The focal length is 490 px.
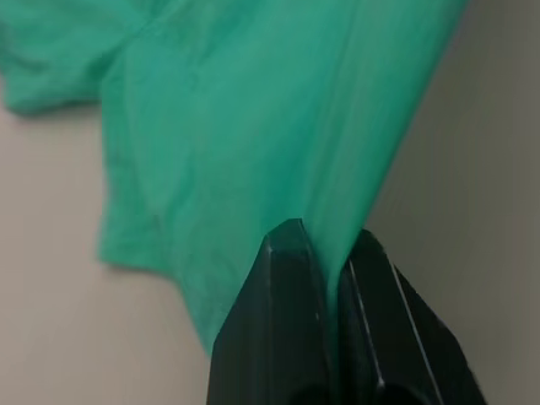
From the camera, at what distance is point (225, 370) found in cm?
6.4

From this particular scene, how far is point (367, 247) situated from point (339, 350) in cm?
1.6

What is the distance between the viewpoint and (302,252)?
0.072 m

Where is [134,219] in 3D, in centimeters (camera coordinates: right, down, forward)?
(-5.1, 0.6, 18.2)

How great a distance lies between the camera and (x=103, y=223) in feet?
0.669

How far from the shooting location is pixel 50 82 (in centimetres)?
22.7

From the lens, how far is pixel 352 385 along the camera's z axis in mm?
62

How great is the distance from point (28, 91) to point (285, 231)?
0.695 ft

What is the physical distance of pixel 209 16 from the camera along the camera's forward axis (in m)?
0.165

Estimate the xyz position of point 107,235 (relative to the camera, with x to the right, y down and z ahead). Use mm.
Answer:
(-68, 14, 201)

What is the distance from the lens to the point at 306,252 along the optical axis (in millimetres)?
72

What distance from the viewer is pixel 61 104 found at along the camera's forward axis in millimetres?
236

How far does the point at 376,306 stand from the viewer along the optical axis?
0.065 metres

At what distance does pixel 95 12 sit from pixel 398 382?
0.213 m

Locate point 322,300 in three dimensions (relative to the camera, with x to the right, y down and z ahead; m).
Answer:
(0.007, 0.013, 0.064)
